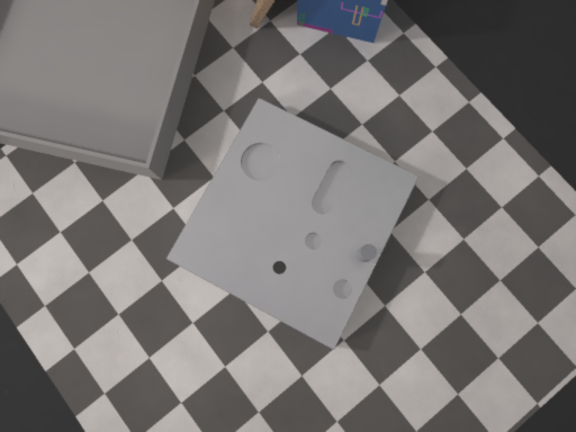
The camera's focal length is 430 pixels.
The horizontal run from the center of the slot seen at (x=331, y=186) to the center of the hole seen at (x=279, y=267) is 73 millimeters.
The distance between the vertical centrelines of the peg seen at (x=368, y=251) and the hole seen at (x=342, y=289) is 30 millimeters.
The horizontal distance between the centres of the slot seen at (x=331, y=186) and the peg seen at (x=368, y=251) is 57 millimeters.
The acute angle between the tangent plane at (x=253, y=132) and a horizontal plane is 0 deg.
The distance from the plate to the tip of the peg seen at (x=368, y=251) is 21 millimeters.
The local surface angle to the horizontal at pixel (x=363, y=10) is 90 deg.
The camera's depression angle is 80 deg.
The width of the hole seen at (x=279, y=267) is 10 millimeters.
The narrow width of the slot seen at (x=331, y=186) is 17 millimeters.
